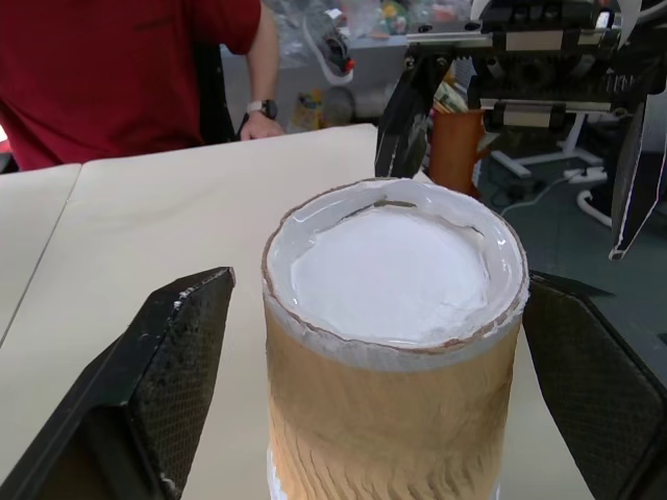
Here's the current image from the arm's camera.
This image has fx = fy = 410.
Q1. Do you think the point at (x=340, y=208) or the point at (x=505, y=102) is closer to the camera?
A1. The point at (x=340, y=208).

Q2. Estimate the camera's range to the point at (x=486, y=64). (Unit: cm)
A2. 16.9 cm.

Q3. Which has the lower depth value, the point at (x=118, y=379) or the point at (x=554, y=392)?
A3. The point at (x=118, y=379).

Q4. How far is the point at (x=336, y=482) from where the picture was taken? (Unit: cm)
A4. 7.6 cm.

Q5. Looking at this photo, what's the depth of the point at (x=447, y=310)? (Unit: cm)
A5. 7.0 cm.

